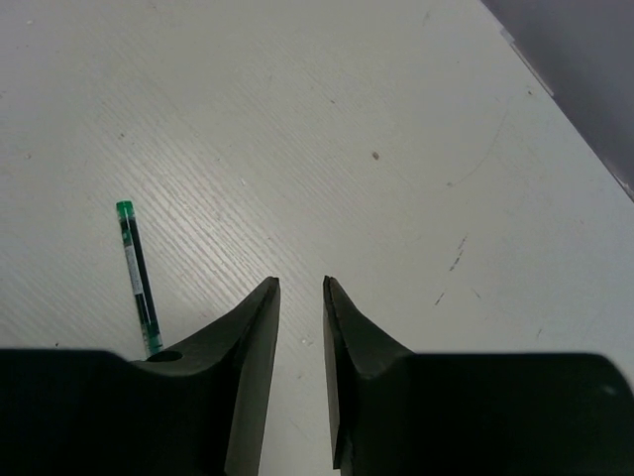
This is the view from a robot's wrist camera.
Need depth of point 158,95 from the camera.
Somewhere near 26.5 centimeters.

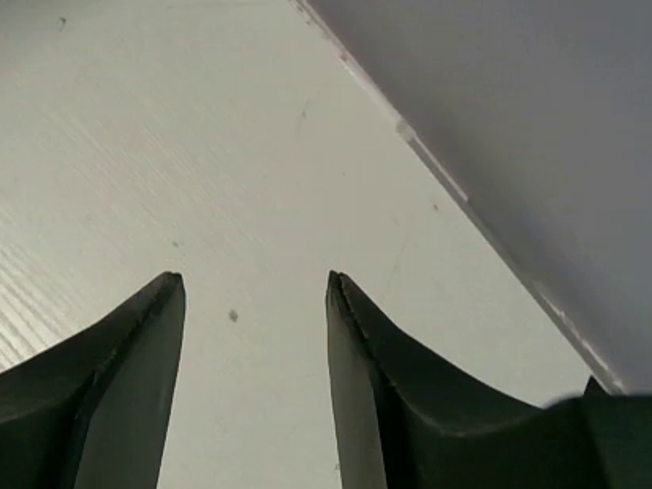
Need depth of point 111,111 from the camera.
Somewhere near 36.4 centimeters.

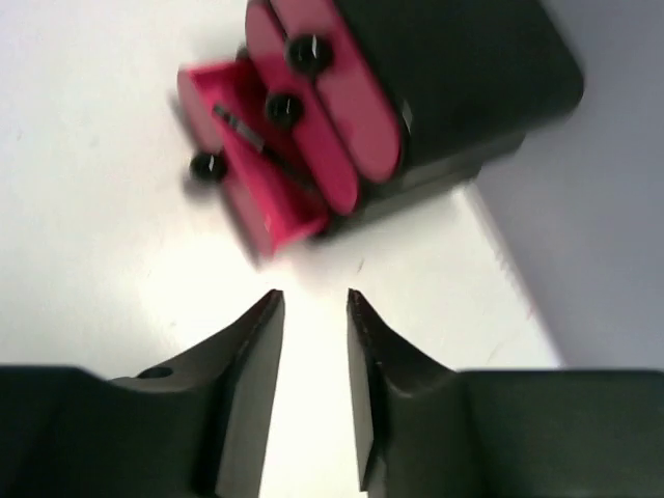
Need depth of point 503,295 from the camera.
Somewhere near 46.1 centimeters.

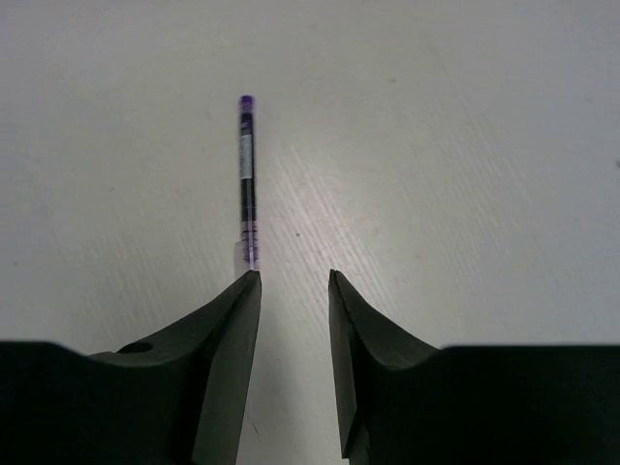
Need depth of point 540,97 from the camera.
Somewhere near 28.6 centimeters.

